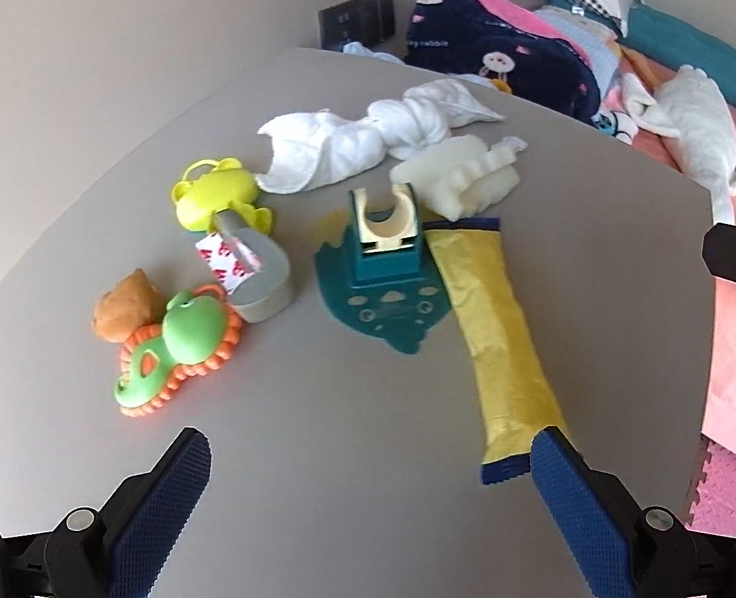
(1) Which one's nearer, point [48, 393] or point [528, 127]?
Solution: point [48, 393]
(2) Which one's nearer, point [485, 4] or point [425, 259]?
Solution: point [425, 259]
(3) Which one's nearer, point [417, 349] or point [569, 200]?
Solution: point [417, 349]
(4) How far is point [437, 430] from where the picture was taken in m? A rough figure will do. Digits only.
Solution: 0.18
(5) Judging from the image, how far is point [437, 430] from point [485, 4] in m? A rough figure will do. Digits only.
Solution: 0.63
